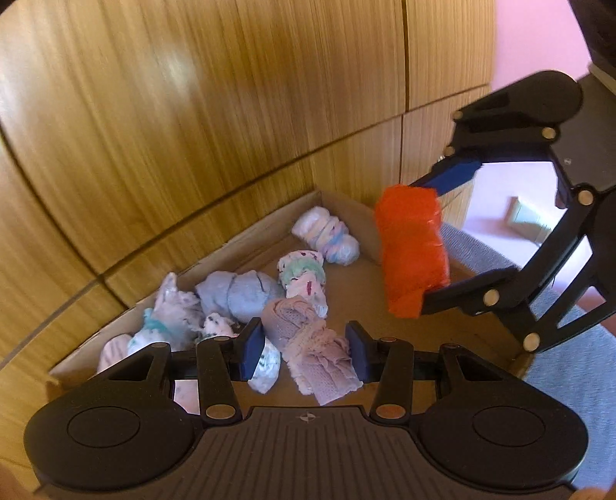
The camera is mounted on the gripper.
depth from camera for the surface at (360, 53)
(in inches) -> 7.6 in.
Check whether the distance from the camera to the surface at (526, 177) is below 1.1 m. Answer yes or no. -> Yes.
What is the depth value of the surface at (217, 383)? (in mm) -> 71 mm.
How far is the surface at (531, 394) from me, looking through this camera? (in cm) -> 5.4 cm.
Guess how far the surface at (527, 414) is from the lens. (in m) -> 0.047 m.
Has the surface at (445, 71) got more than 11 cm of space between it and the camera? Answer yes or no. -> Yes.
